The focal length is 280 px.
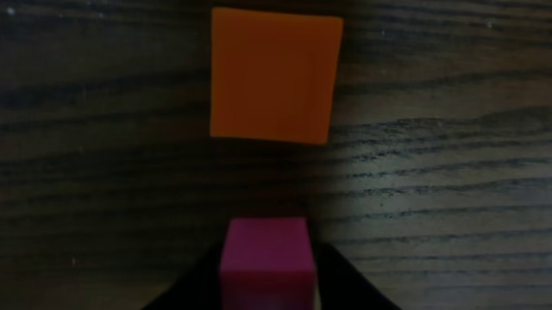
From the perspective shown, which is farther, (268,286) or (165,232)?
(165,232)

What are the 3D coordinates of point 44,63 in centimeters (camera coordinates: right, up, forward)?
(-6.7, 2.7, 8.2)

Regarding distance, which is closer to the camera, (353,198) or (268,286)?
(268,286)

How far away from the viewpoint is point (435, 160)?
0.09 metres

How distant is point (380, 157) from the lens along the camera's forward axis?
0.298 feet

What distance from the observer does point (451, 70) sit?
83 millimetres

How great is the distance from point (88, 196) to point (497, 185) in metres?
0.14

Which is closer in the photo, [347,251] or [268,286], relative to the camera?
[268,286]

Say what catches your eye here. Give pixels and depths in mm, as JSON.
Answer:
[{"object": "orange cube", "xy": [276, 77], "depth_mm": 64}, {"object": "magenta cube", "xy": [265, 252], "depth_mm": 81}]

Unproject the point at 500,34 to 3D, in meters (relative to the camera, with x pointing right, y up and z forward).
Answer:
(0.066, 0.035, 0.079)

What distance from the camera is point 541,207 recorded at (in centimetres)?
9.6

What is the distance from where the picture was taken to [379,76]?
0.08 m

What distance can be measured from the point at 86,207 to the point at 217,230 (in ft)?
0.15

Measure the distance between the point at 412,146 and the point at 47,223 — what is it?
0.13 meters

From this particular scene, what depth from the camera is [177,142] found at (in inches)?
3.53

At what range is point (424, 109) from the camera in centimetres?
8.6

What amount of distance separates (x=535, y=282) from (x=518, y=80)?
0.261 ft

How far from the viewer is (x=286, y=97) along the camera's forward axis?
0.07 metres
